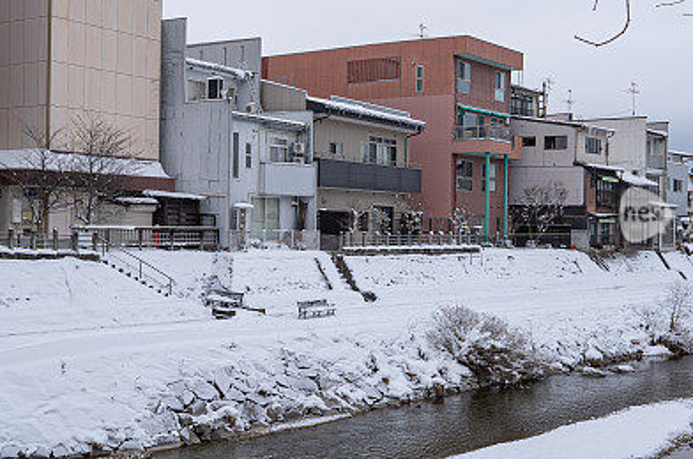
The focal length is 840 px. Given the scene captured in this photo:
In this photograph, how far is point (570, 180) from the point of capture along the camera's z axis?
5429 centimetres

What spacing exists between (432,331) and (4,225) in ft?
62.9

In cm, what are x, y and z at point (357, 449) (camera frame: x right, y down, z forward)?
(22, 451, 1734)

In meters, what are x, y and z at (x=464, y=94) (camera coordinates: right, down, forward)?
(7.25, -8.41, 52.39)

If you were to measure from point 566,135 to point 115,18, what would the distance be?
30.9m

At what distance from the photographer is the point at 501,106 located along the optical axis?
183 ft

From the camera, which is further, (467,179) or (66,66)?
(467,179)

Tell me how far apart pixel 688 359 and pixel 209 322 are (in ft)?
54.9

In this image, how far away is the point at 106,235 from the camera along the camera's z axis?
3220 centimetres

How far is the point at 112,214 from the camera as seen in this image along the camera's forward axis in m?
35.2

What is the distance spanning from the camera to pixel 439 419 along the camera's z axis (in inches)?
794

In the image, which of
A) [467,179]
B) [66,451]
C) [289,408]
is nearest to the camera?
[66,451]

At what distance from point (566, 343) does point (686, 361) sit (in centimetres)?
456

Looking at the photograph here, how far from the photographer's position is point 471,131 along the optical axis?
5091 cm

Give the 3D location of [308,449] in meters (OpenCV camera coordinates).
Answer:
(-0.80, 4.50, 17.24)

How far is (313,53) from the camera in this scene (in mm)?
56626

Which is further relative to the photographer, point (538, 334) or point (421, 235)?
point (421, 235)

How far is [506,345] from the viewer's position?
25011mm

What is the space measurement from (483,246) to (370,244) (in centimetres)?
855

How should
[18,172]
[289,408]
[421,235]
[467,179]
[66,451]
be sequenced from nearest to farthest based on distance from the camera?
[66,451] < [289,408] < [18,172] < [421,235] < [467,179]

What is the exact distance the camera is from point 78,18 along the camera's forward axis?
1363 inches

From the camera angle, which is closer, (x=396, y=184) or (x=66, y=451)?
(x=66, y=451)

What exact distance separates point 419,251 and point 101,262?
53.4 feet
